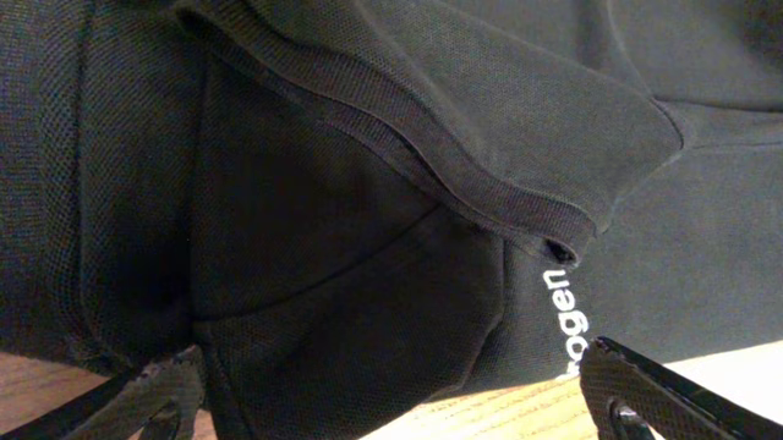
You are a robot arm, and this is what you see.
What's the horizontal offset of the shirt at (368,220) from the tool tip in this view (inches)? Use signs: + is right.
Answer: -0.3
Is the lettering at (565,319) on the left or right of the gripper as seen in the photo?
Answer: right
Work out how far the lettering at (565,319) is from the camera's viewpoint. In inches, please.
Answer: 5.6
The shirt at (368,220) is how far from the camera (inches)?
Answer: 4.6
